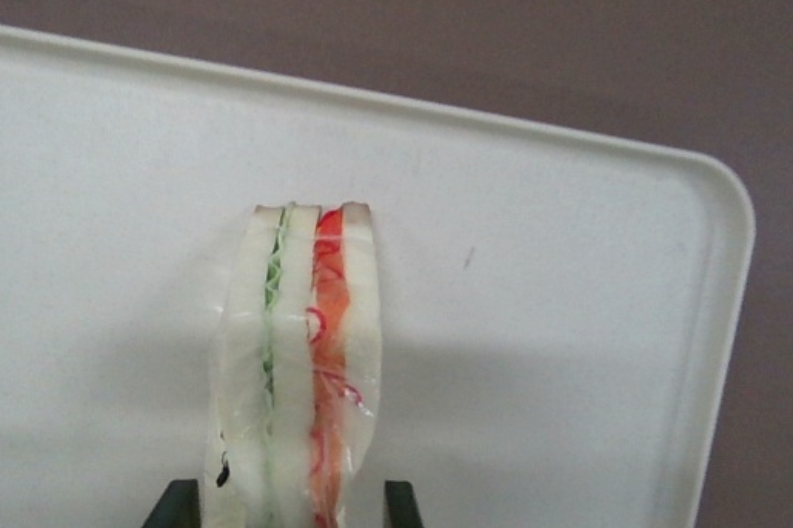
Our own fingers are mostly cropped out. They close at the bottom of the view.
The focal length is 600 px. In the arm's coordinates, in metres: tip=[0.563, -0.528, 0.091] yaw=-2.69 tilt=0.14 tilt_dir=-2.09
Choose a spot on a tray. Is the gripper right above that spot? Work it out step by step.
Tray: pixel (26, 248)
Spot straight below the gripper: (294, 508)
Offset right in the picture ≈ -0.097 m
Offset up in the picture ≈ 0.074 m
Picture right, in the arm's axes = (cos(yaw), sin(yaw)) = (cos(-2.69), sin(-2.69)) = (-0.900, -0.436)
Picture up, in the arm's axes = (-sin(yaw), cos(yaw)) = (0.436, -0.900)
Move = offset right · picture right + offset up · picture up = -0.097 · (-0.900, -0.436) + 0.074 · (0.436, -0.900) = (0.120, -0.024) m
New position = tip + move = (0.563, -0.528) + (0.120, -0.024) = (0.683, -0.552) m
Length of the move = √(0.120² + (-0.024)²) = 0.122 m
Lined up (within 0.02 m)? 0.122 ≥ 0.02, so no
